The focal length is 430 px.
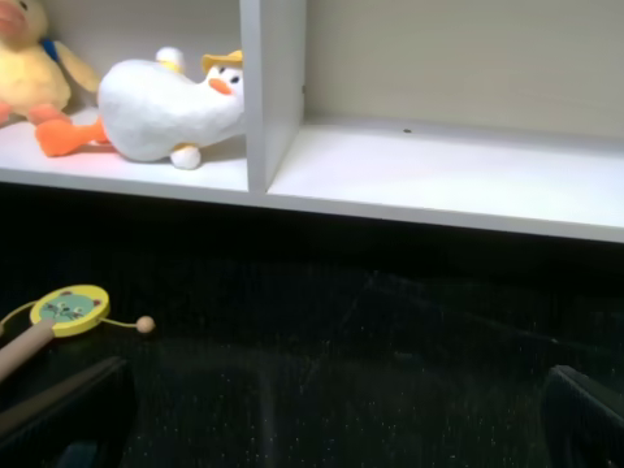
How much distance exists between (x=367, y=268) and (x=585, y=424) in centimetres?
31.1

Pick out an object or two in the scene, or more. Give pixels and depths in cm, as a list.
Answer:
- rattle drum [55, 317]: 31.1 cm
- white divider [273, 91]: 31.2 cm

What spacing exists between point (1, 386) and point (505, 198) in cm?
36.8

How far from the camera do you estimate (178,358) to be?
0.980 ft

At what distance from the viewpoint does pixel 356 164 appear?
1.201ft

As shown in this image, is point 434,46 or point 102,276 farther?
point 434,46

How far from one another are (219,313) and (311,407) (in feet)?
0.36

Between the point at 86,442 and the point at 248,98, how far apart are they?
0.24 metres

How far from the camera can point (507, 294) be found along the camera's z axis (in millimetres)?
361

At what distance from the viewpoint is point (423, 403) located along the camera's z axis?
269 millimetres

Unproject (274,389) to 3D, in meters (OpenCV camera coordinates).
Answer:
(-0.023, 0.101, 0.278)

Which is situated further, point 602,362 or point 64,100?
point 64,100

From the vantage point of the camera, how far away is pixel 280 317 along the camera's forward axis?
33.3cm

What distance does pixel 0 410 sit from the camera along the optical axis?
264 millimetres

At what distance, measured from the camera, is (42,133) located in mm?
359

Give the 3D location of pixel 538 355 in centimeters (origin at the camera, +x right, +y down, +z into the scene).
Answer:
(16.9, 9.0, 30.3)

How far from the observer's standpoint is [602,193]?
0.33 m

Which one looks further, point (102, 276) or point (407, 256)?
point (407, 256)
